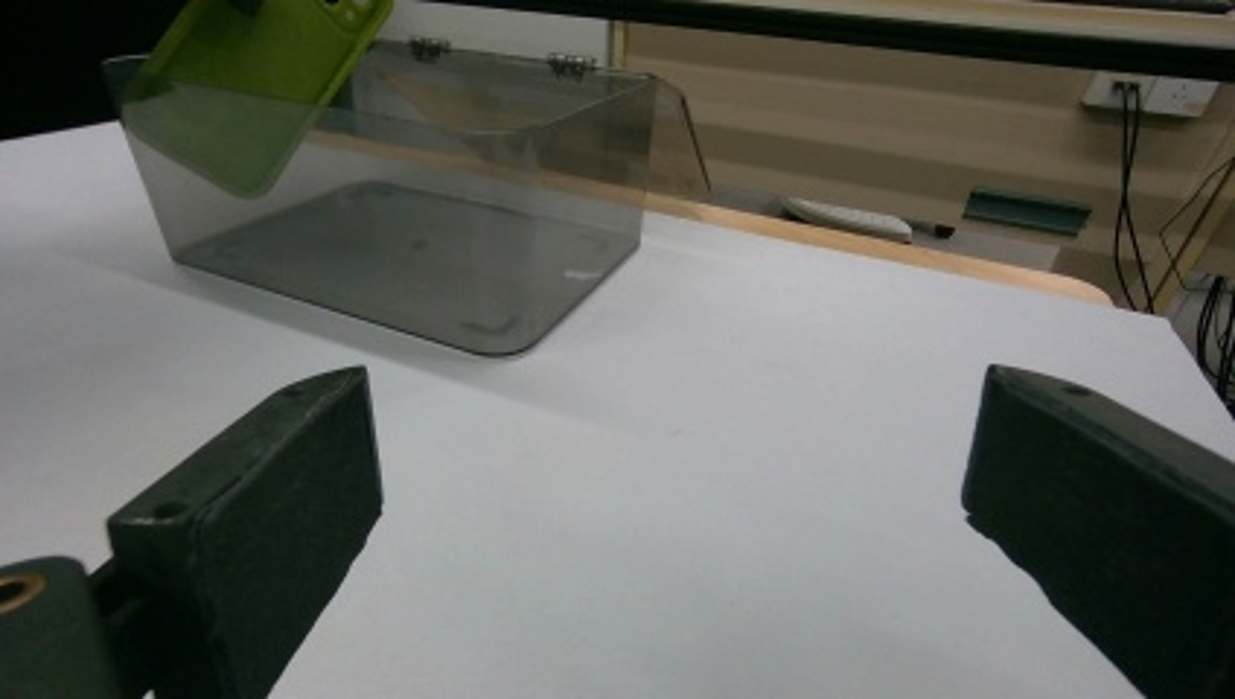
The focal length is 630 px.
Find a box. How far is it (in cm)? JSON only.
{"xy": [426, 205], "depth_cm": 24.8}
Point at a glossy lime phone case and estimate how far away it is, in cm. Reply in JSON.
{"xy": [243, 68], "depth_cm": 32.7}
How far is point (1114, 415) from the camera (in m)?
0.074
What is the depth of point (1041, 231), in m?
1.248
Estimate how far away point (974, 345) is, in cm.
31.4
